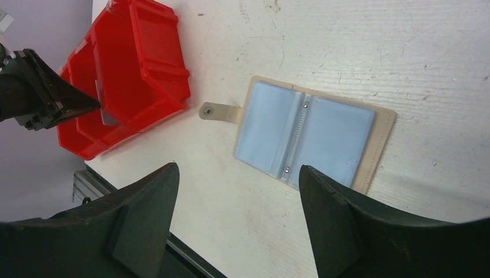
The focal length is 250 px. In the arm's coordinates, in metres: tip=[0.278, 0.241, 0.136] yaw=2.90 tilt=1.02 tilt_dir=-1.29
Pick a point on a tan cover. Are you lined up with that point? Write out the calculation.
Tan cover: pixel (218, 112)
Going straight down, the gripper lands at: (321, 153)
Error right in the image: about -0.122 m
Error up in the image: about 0.044 m
Image right, in the arm's axes = (cos(yaw), sin(yaw)) = (cos(2.90), sin(2.90)) = (-0.971, 0.239)
Image up, in the arm's axes = (-sin(yaw), cos(yaw)) = (-0.239, -0.971)
Move = error right * image right + error up * image up = -0.122 * (-0.971, 0.239) + 0.044 * (-0.239, -0.971) = (0.108, -0.072) m
New position = tip + move = (0.278, 0.241) + (0.108, -0.072) = (0.386, 0.169) m
Distance to move = sqrt(0.108^2 + (-0.072)^2) = 0.130 m
Lined up (within 0.02 m)? 0.130 >= 0.02, so no
